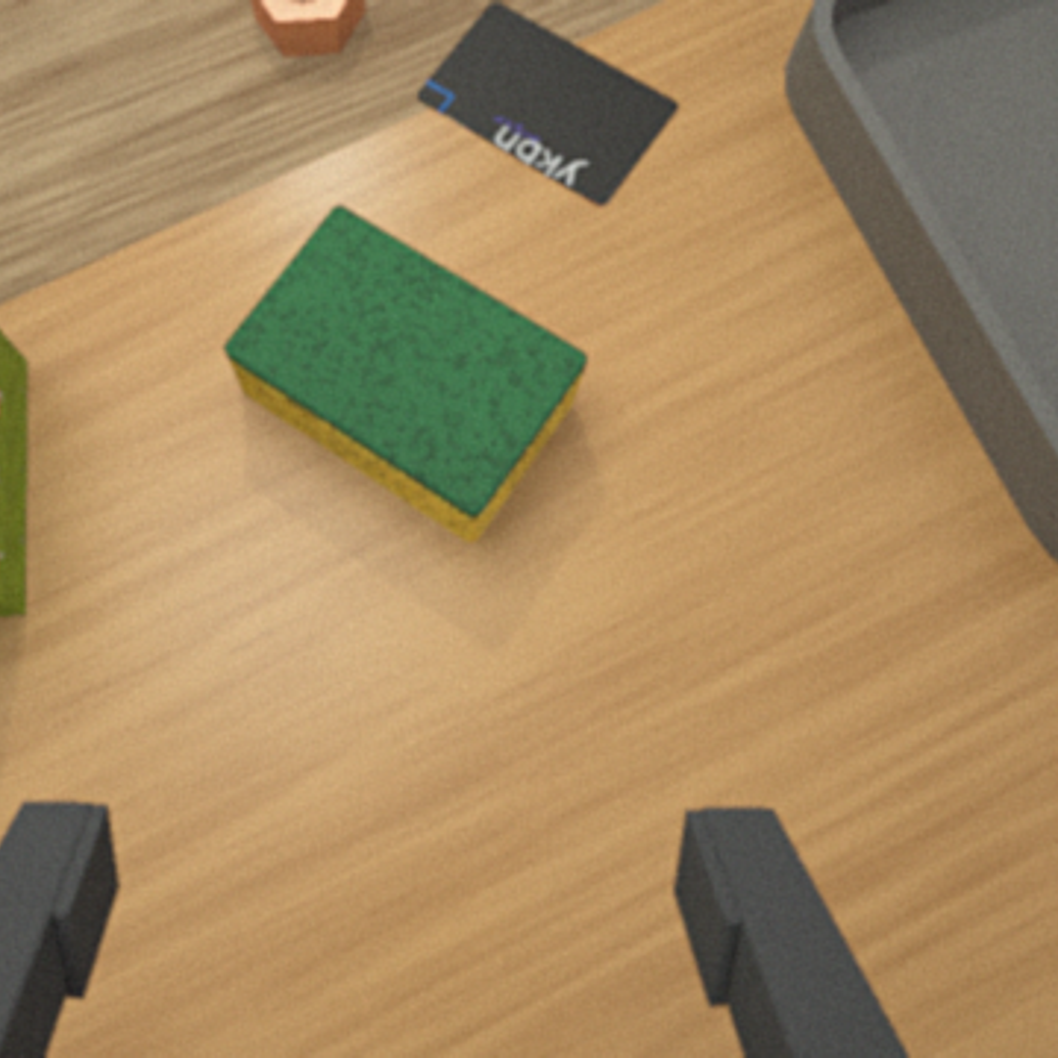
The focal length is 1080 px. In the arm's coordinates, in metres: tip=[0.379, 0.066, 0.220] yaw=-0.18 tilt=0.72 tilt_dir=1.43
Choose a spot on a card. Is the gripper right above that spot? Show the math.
Card: at (548, 104)
Spot straight below the gripper: (417, 831)
Gap right in the picture ≈ 0.050 m
Gap up in the picture ≈ 0.266 m
Picture right, in the arm's axes = (cos(yaw), sin(yaw)) = (cos(-0.18), sin(-0.18)) = (0.984, -0.179)
Picture up, in the arm's axes = (-sin(yaw), cos(yaw)) = (0.179, 0.984)
Move = gap right * picture right + gap up * picture up = 0.050 * (0.984, -0.179) + 0.266 * (0.179, 0.984) = (0.097, 0.253) m
Target = tip + move = (0.379, 0.066) + (0.097, 0.253) = (0.476, 0.319) m
Distance to move = sqrt(0.097^2 + 0.253^2) = 0.271 m
Lined up (within 0.02 m)? 0.271 >= 0.02, so no
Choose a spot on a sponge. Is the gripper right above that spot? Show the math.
Sponge: at (407, 371)
Spot straight below the gripper: (417, 831)
Gap right in the picture ≈ -0.002 m
Gap up in the picture ≈ 0.142 m
Picture right, in the arm's axes = (cos(yaw), sin(yaw)) = (cos(-0.18), sin(-0.18)) = (0.984, -0.179)
Picture up, in the arm's axes = (-sin(yaw), cos(yaw)) = (0.179, 0.984)
Move = gap right * picture right + gap up * picture up = -0.002 * (0.984, -0.179) + 0.142 * (0.179, 0.984) = (0.023, 0.140) m
Target = tip + move = (0.379, 0.066) + (0.023, 0.140) = (0.402, 0.206) m
Distance to move = sqrt(0.023^2 + 0.140^2) = 0.142 m
Lined up (within 0.02 m)? 0.142 >= 0.02, so no
